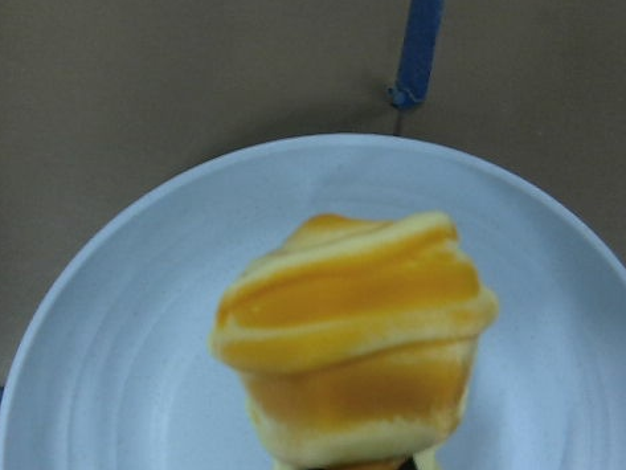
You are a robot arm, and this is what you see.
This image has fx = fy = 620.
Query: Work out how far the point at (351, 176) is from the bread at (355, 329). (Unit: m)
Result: 0.070m
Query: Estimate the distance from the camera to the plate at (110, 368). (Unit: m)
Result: 0.188m
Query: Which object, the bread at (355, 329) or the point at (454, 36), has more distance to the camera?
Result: the point at (454, 36)
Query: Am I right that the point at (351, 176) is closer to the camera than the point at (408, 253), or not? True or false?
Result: false
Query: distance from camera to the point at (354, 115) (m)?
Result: 0.193m
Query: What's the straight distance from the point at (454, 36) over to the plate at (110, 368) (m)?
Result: 0.148m
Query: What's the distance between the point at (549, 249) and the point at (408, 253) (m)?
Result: 0.073m
